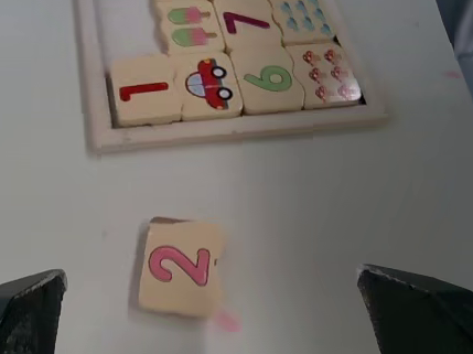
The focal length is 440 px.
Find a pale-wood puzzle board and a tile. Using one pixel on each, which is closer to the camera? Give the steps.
Pale-wood puzzle board: at (119, 27), depth ≈ 20.6 cm
Tile: at (180, 283), depth ≈ 15.5 cm
Comparison: 15.5 < 20.6
Answer: tile
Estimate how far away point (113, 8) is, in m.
0.211
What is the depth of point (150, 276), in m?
0.155
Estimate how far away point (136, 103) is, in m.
0.183
